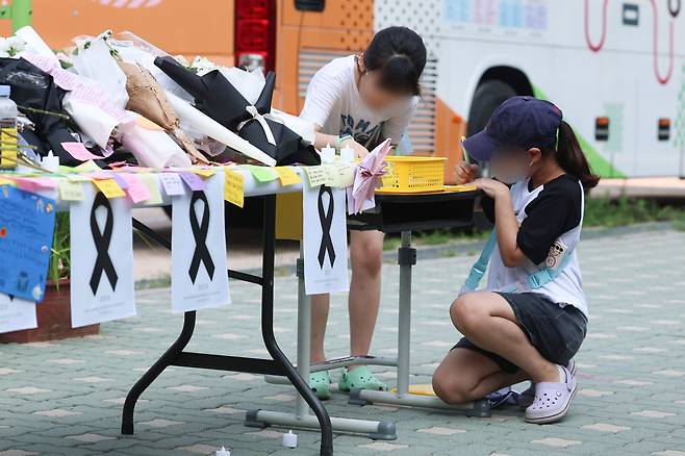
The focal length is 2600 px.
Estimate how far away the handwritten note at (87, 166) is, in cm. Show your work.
Edges: (74, 168), (98, 165)
Actual span ≈ 6.6 cm
Apparent span = sqrt((98 - 74)^2 + (168 - 165)^2) = 24 px
Distance = focal length * actual span / apparent span = 2600 * 6.6 / 24 = 715.0 cm
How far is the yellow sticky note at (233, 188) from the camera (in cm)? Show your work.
Edges: (236, 170), (236, 206)
Actual span ≈ 10.4 cm
Apparent span = 206 - 170 = 36 px
Distance = focal length * actual span / apparent span = 2600 * 10.4 / 36 = 751.1 cm
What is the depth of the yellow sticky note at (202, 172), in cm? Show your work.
Edges: (192, 171), (215, 173)
Actual span ≈ 6.7 cm
Apparent span = sqrt((215 - 192)^2 + (173 - 171)^2) = 23 px
Distance = focal length * actual span / apparent span = 2600 * 6.7 / 23 = 757.4 cm
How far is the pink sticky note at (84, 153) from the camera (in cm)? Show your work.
Edges: (61, 143), (104, 157)
Actual span ≈ 12.8 cm
Apparent span = sqrt((104 - 61)^2 + (157 - 143)^2) = 45 px
Distance = focal length * actual span / apparent span = 2600 * 12.8 / 45 = 739.6 cm
